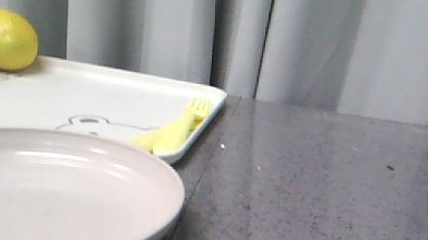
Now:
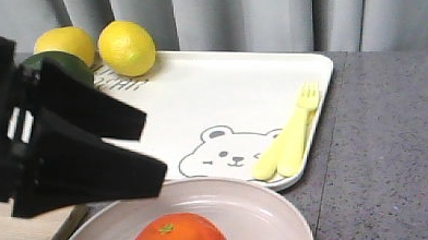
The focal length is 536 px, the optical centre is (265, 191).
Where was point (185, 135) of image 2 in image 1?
[50, 116]
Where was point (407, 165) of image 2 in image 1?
[293, 171]
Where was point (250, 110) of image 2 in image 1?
[132, 112]
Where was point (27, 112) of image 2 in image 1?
out of view
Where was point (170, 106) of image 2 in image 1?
[41, 95]
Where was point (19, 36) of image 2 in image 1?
out of view
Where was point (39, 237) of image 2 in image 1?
out of view
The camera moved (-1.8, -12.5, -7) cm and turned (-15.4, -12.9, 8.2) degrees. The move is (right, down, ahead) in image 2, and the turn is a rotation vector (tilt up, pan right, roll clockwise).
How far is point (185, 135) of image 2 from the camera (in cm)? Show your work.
In image 1: (50, 116)
Lens distortion: small
With the camera's turn undone = (50, 116) rotated by (15.4, 12.9, -8.2) degrees = (153, -6)
Shift in y = -6 - 135 = -141 px
Pixels from centre = -6 - 191 = -197 px
Depth = (focal length * move down - pixels from centre * move ahead) / shift = (536 * (-12.5) - (-197) * (-7)) / (-141) = (-6700 - 1379) / (-141) = -8079 / (-141) = 57.3 cm
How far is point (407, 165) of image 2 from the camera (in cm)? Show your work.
In image 1: (293, 171)
Lens distortion: small
With the camera's turn undone = (293, 171) rotated by (15.4, 12.9, -8.2) degrees = (408, 4)
Shift in y = 4 - 165 = -161 px
Pixels from centre = 4 - 191 = -187 px
Depth = (focal length * move down - pixels from centre * move ahead) / shift = (536 * (-12.5) - (-187) * (-7)) / (-161) = (-6700 - 1309) / (-161) = -8009 / (-161) = 49.7 cm
